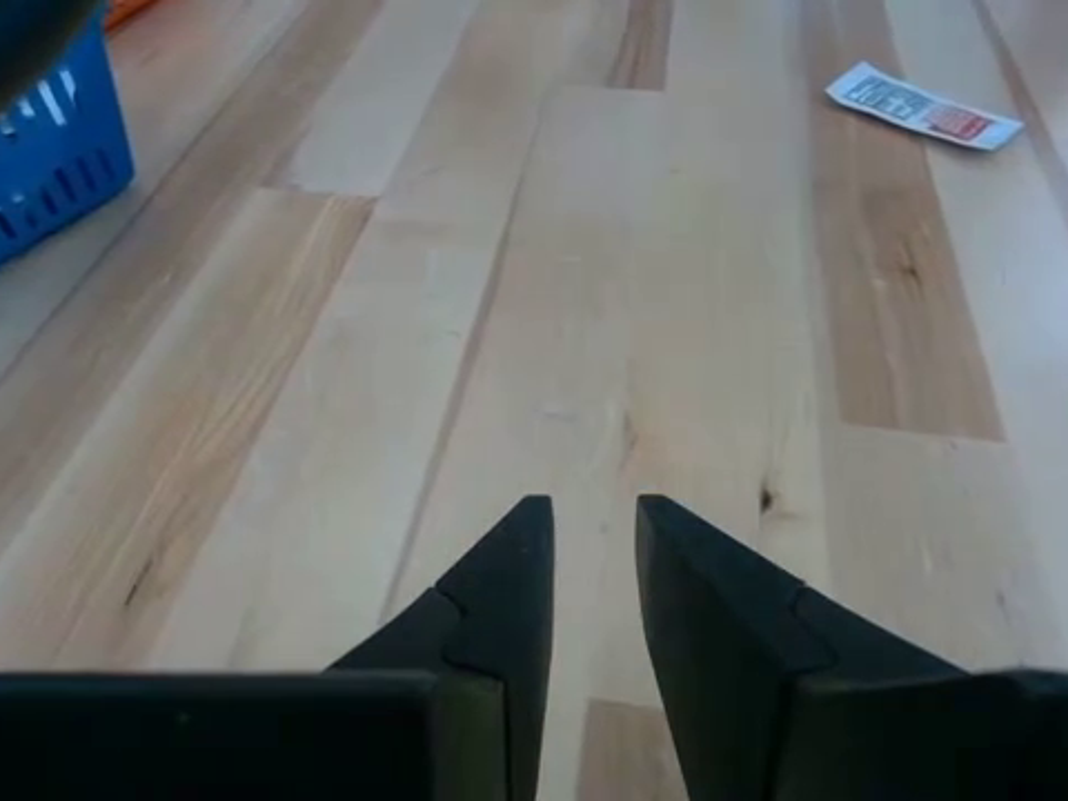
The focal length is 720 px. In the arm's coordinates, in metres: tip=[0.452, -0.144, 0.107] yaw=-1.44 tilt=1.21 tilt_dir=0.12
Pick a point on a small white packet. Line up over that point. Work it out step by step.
Small white packet: at (866, 90)
Spot straight below the gripper: (574, 691)
Offset right in the image ≈ 0.118 m
Offset up in the image ≈ 0.219 m
Image right, in the arm's axes = (cos(yaw), sin(yaw)) = (cos(-1.44), sin(-1.44)) = (0.130, -0.991)
Image up, in the arm's axes = (-sin(yaw), cos(yaw)) = (0.991, 0.130)
Move = offset right × image right + offset up × image up = 0.118 × (0.130, -0.991) + 0.219 × (0.991, 0.130) = (0.232, -0.088) m
Goal = tip + move = (0.452, -0.144) + (0.232, -0.088) = (0.684, -0.232) m
Length of the move = √(0.232² + (-0.088)²) = 0.248 m
Lined up to begin with (within 0.02 m)? 0.248 ≥ 0.02, so no
